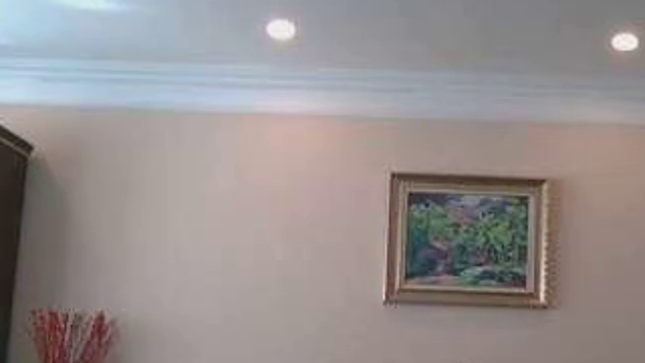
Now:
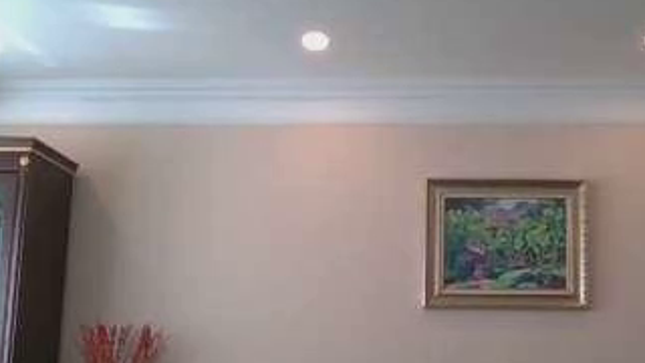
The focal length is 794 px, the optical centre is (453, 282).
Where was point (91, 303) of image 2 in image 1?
[43, 288]
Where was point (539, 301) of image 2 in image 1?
[499, 298]
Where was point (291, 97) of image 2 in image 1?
[255, 85]
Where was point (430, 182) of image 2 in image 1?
[394, 176]
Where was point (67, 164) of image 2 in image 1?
[21, 145]
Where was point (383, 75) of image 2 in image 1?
[350, 67]
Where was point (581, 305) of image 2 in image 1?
[541, 303]
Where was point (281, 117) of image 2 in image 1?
[244, 106]
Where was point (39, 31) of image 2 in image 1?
out of view
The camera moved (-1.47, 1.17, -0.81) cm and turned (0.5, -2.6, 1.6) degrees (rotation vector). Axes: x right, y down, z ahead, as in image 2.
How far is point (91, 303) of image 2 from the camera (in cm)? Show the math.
In image 1: (43, 288)
Lens distortion: small
Corrected for the turn = (43, 288) rotated by (-0.5, 2.6, -1.6) degrees = (88, 305)
Disparity in x = 88 - 91 = -3 px, too small to triangulate
Depth by eye ≈ 389.6 cm
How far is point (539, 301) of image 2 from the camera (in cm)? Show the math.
In image 1: (499, 298)
Lens distortion: small
Corrected for the turn = (499, 298) rotated by (-0.5, 2.6, -1.6) degrees = (536, 303)
Disparity in x = 536 - 539 = -3 px, too small to triangulate
Depth by eye ≈ 384.0 cm
